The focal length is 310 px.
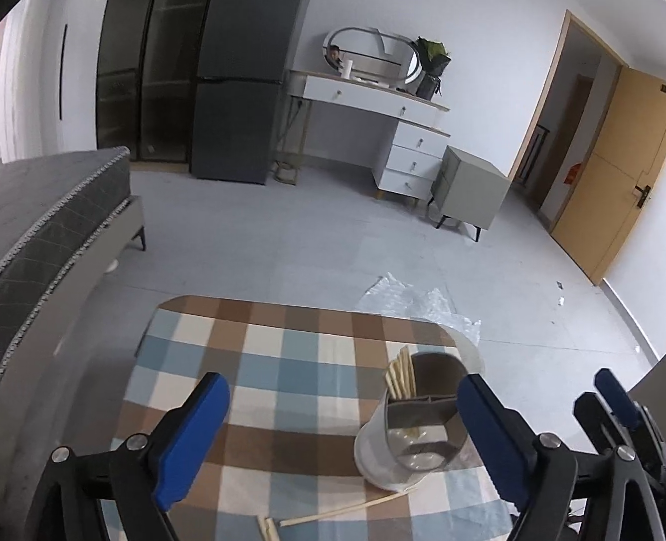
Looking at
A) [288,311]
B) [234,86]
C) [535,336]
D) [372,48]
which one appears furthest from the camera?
[372,48]

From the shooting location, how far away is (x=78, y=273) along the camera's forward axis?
66.5cm

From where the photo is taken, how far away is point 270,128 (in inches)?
62.13

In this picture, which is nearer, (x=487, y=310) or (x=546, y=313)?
(x=487, y=310)

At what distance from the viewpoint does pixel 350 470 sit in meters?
0.35

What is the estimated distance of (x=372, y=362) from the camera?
509 mm

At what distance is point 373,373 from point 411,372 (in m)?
0.20

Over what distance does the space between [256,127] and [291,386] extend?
154.0 centimetres

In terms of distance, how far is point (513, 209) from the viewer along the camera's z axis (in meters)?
2.78

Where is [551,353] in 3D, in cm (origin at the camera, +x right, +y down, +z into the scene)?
(103.4, 37.2, 114.8)

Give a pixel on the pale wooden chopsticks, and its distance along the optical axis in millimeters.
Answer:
(343, 509), 302 millimeters

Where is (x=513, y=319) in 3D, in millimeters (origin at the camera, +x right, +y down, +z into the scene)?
(870, 220, 1292)

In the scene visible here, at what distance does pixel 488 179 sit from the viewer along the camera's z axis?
1.59 m

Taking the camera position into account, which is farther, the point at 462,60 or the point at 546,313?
the point at 462,60

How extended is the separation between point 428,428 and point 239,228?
125.5 centimetres

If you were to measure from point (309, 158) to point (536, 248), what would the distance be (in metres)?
1.96

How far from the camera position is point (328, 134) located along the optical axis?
212.2cm

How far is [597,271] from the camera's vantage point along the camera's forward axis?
76.05 inches
